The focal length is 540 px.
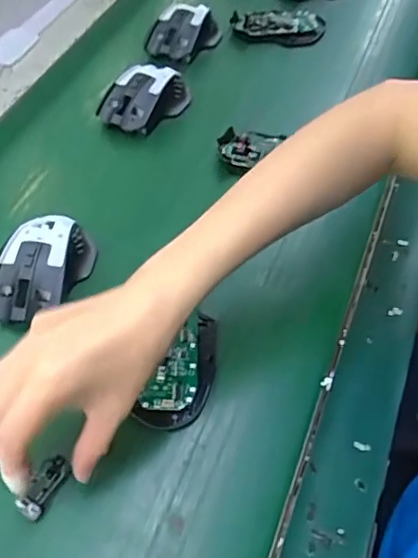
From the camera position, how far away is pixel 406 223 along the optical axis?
18.90 inches

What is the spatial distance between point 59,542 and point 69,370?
121mm

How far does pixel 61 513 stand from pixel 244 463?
0.555 feet

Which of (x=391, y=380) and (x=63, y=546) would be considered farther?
(x=391, y=380)

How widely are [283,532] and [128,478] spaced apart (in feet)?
0.346

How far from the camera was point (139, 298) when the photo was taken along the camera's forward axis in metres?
0.316

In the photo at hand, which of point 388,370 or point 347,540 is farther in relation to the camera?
point 388,370

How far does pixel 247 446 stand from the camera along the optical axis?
1.507 ft

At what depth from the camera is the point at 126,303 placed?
31.2 centimetres

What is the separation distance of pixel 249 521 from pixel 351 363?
14.5 centimetres

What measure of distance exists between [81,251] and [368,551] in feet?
1.007

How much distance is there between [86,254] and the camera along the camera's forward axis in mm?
464

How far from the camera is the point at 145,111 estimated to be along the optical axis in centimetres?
54.9

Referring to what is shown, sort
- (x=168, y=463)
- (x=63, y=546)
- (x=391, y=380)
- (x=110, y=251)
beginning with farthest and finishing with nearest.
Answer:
(x=110, y=251)
(x=391, y=380)
(x=168, y=463)
(x=63, y=546)

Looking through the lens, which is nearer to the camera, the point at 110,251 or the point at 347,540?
the point at 347,540

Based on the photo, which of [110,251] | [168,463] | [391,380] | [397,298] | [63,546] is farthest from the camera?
[110,251]

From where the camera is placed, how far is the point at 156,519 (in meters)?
0.337

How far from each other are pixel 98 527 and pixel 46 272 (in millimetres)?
191

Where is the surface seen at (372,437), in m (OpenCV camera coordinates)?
(0.112, 0.110, 0.375)

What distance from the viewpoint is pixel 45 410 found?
0.283 m

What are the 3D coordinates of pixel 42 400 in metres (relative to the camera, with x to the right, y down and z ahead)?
(-0.089, 0.065, 0.283)

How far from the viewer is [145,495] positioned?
1.135ft

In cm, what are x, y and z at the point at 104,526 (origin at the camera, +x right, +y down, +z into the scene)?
(-6.6, 15.6, 33.0)
